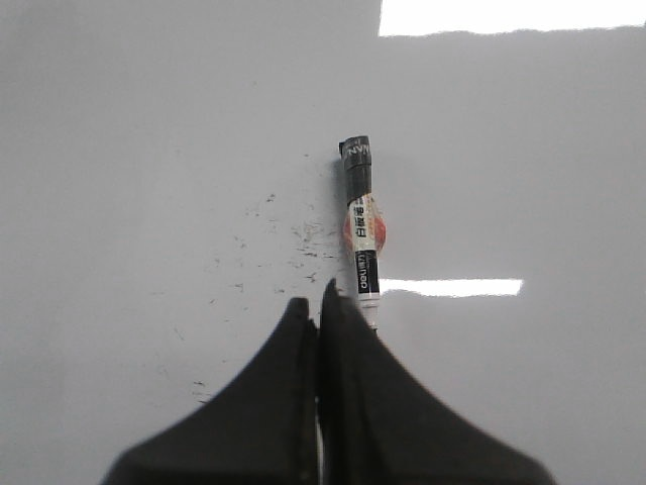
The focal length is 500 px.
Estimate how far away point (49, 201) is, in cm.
36.0
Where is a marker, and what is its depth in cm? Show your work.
Position in the image: (364, 229)
Edges: (344, 234), (384, 231)
Span in pixels = sqrt((384 - 344)^2 + (234 - 231)^2) = 40 px
Actual span: about 2.8 cm
Depth = focal length * actual span / span in pixels = 500 * 2.8 / 40 = 35.0 cm
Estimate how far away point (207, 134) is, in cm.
36.7
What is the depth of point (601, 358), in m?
0.336
